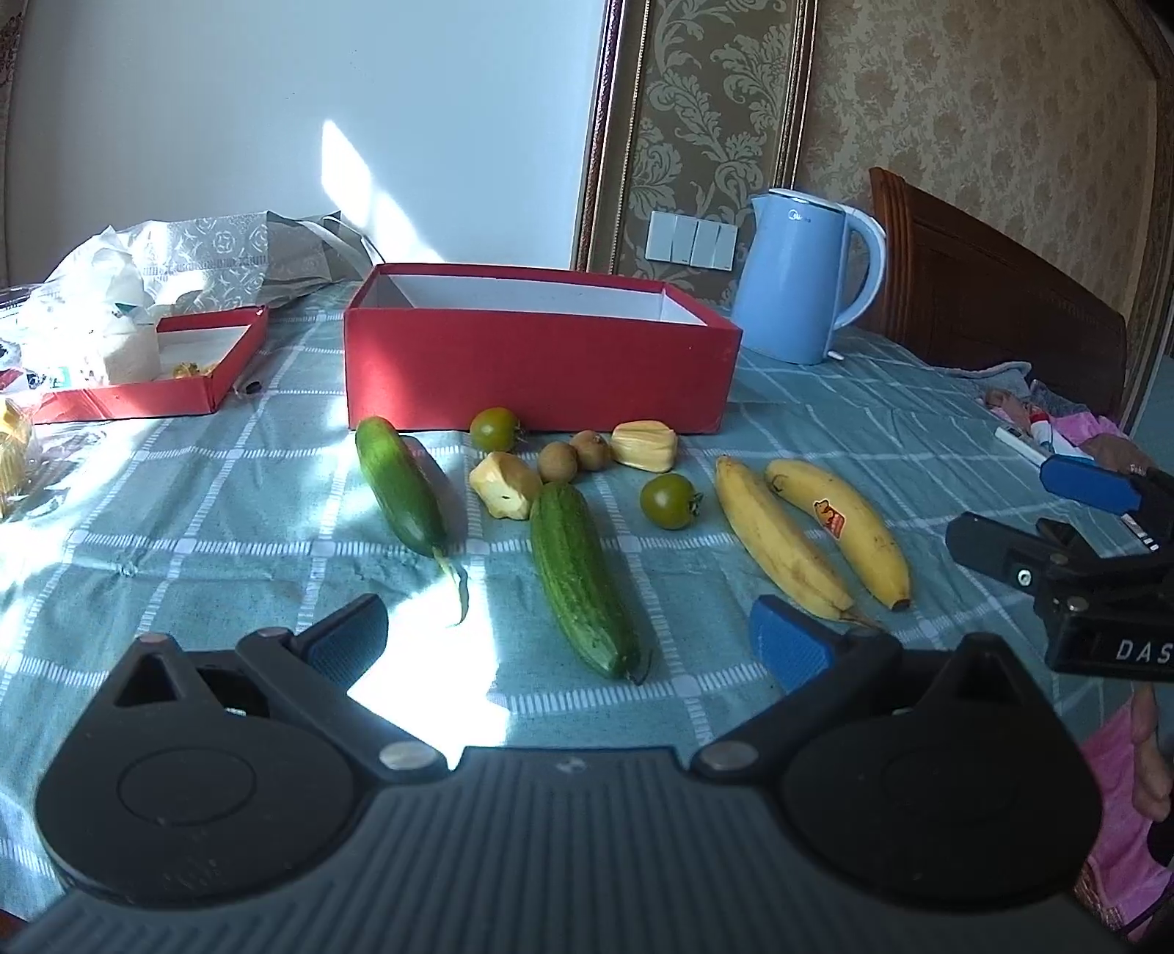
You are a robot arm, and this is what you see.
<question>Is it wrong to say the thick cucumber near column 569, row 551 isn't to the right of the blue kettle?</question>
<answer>No.</answer>
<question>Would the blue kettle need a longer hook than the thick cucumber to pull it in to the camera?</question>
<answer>Yes.</answer>
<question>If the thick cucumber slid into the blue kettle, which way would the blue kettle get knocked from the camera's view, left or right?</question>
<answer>Right.</answer>
